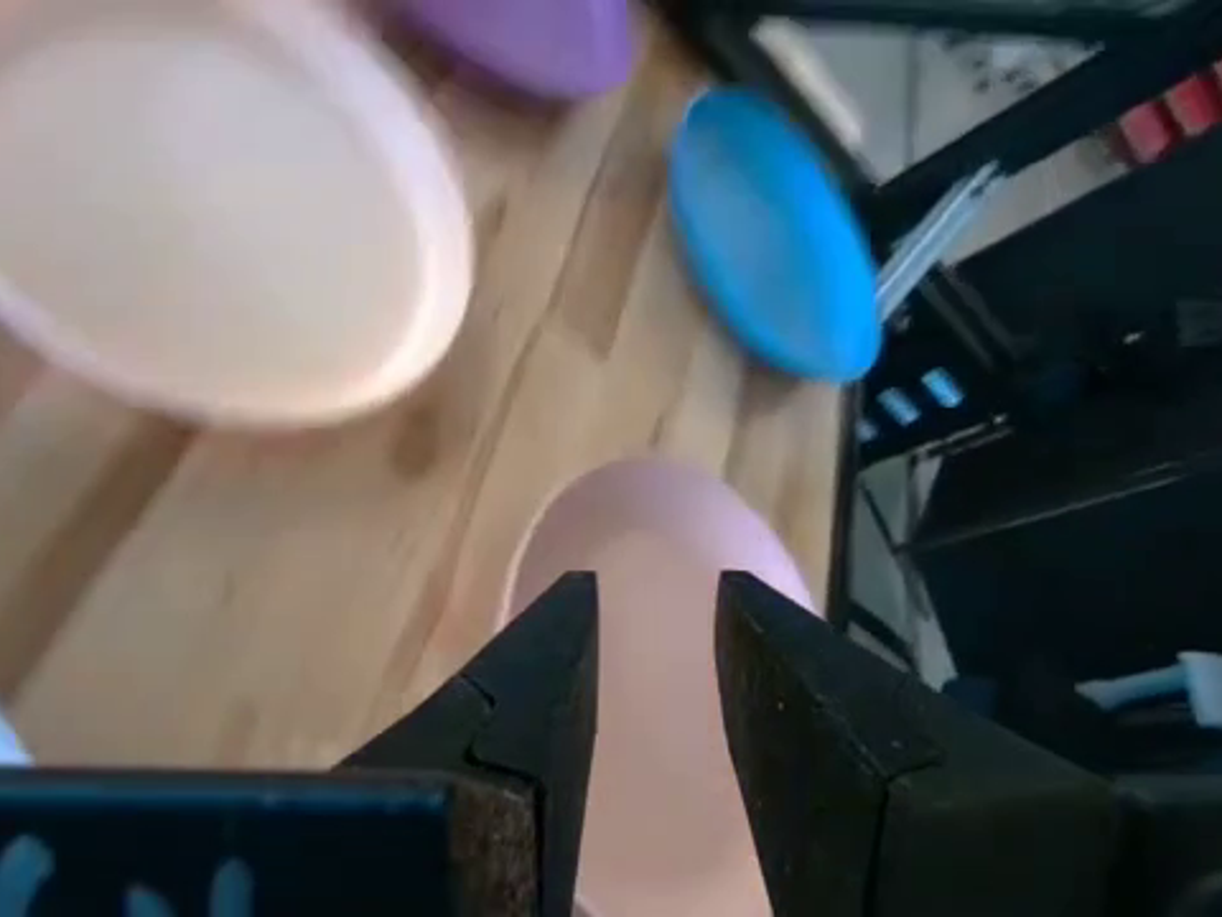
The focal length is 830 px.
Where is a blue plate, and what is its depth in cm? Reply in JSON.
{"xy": [770, 233], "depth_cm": 55.1}
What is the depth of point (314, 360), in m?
0.289
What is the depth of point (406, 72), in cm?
37.3
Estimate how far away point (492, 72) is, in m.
0.397
